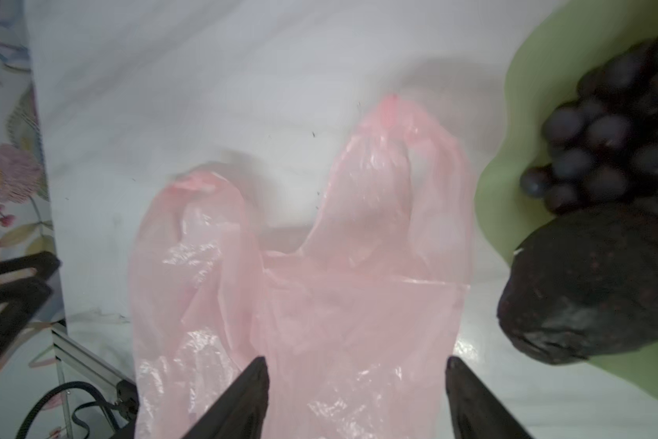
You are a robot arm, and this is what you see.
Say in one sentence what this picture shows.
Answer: A thin pink plastic bag lies on a white surface beside a green dish holding dark fruit, with dark gripper fingers at the bottom edge.
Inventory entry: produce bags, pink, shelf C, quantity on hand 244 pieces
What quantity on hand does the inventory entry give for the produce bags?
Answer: The entry gives 244 pieces on hand.
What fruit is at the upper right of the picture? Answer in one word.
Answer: Grapes
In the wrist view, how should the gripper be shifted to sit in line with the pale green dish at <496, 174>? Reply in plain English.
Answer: The gripper is lined up with the pale green dish at <496, 174> once it moves 0.086 m to the right and 0.042 m up.
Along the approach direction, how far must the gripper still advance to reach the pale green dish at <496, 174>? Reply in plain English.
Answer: Moving straight along its axis, the tool tip reaches the level of the pale green dish at <496, 174> after 0.087 m.
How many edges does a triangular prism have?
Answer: A triangular prism has nine edges.
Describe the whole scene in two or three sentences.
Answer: A crinkled, translucent pink plastic bag with two handles is spread out on a white surface, and the tips of a dark gripper reach in from the bottom. On the right, a pale green dish holds dark grapes and a dark, rounded item. Along the left side there is a floral pattern, with a black cable and some metal parts in the lower corner.
